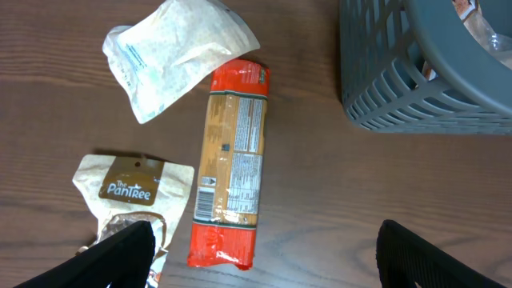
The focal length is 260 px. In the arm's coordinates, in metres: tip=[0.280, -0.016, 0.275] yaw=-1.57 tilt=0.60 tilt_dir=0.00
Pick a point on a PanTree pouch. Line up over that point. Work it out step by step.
PanTree pouch: at (134, 189)
Where the gripper would land: (257, 196)
Error right in the picture ≈ -0.166 m
Error up in the picture ≈ 0.008 m
Picture right, in the arm's axes = (cos(yaw), sin(yaw)) = (cos(-1.57), sin(-1.57)) = (0.001, -1.000)
Picture up, in the arm's axes = (-sin(yaw), cos(yaw)) = (1.000, 0.001)
Move = error right * picture right + error up * picture up = -0.166 * (0.001, -1.000) + 0.008 * (1.000, 0.001) = (0.008, 0.166) m
Target = tip + move = (0.280, -0.016) + (0.008, 0.166) = (0.288, 0.150) m
Length of the move = sqrt(0.008^2 + 0.166^2) = 0.166 m
Lined up already (within 0.02 m)? 0.166 >= 0.02, so no
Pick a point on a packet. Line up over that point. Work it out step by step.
Packet: at (222, 239)
Where the gripper would land: (257, 196)
Error right in the picture ≈ -0.045 m
Error up in the picture ≈ -0.056 m
Picture right, in the arm's axes = (cos(yaw), sin(yaw)) = (cos(-1.57), sin(-1.57)) = (0.001, -1.000)
Picture up, in the arm's axes = (-sin(yaw), cos(yaw)) = (1.000, 0.001)
Move = error right * picture right + error up * picture up = -0.045 * (0.001, -1.000) + (-0.056) * (1.000, 0.001) = (-0.056, 0.045) m
Target = tip + move = (0.280, -0.016) + (-0.056, 0.045) = (0.224, 0.029) m
Length of the move = sqrt((-0.056)^2 + 0.045^2) = 0.072 m
Lined up already (within 0.02 m)? 0.072 >= 0.02, so no
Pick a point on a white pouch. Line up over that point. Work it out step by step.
White pouch: at (164, 52)
Where the gripper would land: (257, 196)
Error right in the picture ≈ -0.133 m
Error up in the picture ≈ 0.200 m
Picture right, in the arm's axes = (cos(yaw), sin(yaw)) = (cos(-1.57), sin(-1.57)) = (0.001, -1.000)
Picture up, in the arm's axes = (-sin(yaw), cos(yaw)) = (1.000, 0.001)
Move = error right * picture right + error up * picture up = -0.133 * (0.001, -1.000) + 0.200 * (1.000, 0.001) = (0.200, 0.133) m
Target = tip + move = (0.280, -0.016) + (0.200, 0.133) = (0.480, 0.117) m
Length of the move = sqrt(0.200^2 + 0.133^2) = 0.240 m
Lined up already (within 0.02 m)? 0.240 >= 0.02, so no
